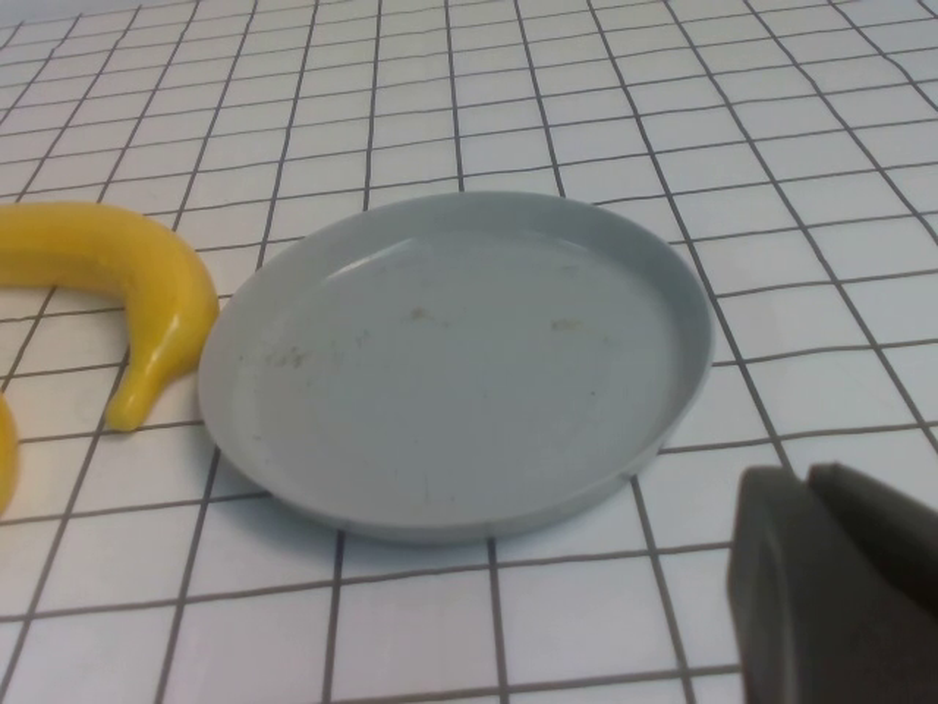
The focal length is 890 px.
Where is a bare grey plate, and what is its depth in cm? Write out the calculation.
Location: (450, 367)
Opposite edges: (202, 403), (711, 330)
Size in the image = sqrt((711 - 202)^2 + (403 - 330)^2) = 514 px
Actual size ≈ 18.4 cm
Distance = focal length * actual size / size in the image = 890 * 18.4 / 514 = 31.9 cm
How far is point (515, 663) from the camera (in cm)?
24.9
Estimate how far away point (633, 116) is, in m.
0.475
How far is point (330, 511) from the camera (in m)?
0.278
